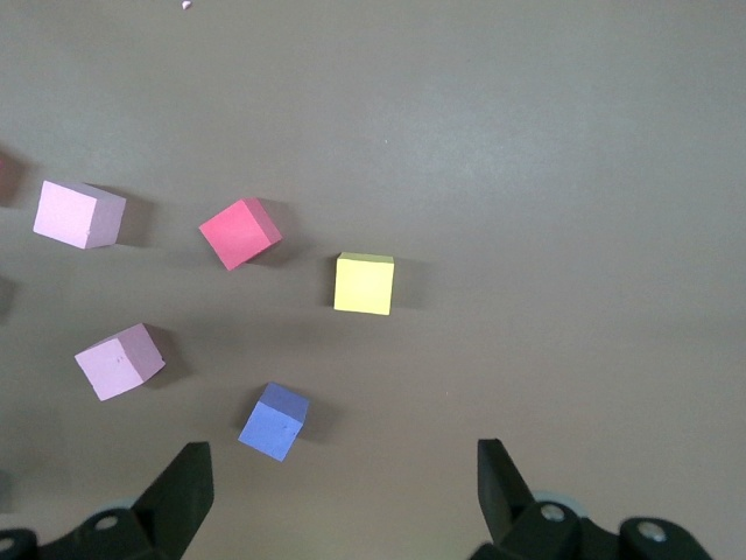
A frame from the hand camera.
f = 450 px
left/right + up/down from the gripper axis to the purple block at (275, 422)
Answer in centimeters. Left by 10.5 centimeters and down by 15.1 centimeters.
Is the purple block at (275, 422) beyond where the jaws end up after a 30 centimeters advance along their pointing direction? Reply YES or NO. YES.
